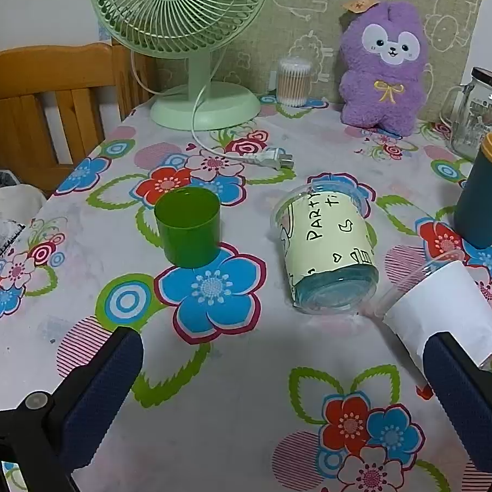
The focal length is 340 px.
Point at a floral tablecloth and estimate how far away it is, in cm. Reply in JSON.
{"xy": [223, 425], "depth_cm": 17.6}
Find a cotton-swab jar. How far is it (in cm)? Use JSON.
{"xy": [294, 82], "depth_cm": 50.9}
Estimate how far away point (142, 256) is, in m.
0.270
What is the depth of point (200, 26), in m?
0.326
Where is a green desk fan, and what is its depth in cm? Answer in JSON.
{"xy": [180, 0], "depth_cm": 29.2}
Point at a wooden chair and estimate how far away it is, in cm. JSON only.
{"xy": [33, 103], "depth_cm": 55.7}
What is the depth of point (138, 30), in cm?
31.8
